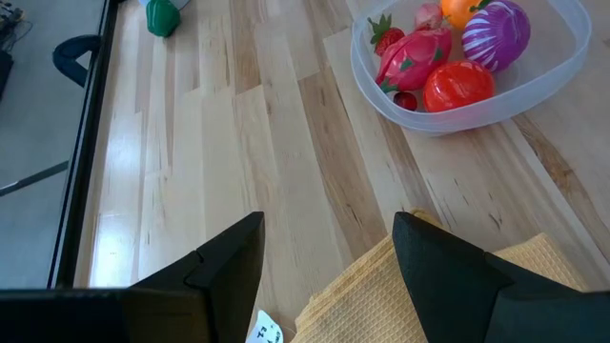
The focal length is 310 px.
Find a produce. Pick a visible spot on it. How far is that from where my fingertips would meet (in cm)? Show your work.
Where the fingertips would meet: pixel (336, 228), depth: about 11.0 cm
Produce: pixel (421, 55), depth: about 27.4 cm
Ahead = object depth - fingertip depth = 27.4 - 11.0 = 16.4 cm
Right of the fingertips: about 9.2 cm
Down from the fingertips: about -12.5 cm
Straight-line distance = sqrt(ahead^2 + right^2 + down^2) = sqrt(16.4^2 + 9.2^2 + (-12.5)^2) = 22.6 cm
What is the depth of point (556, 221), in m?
0.229
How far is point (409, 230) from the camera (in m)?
0.092
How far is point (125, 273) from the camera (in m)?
0.343
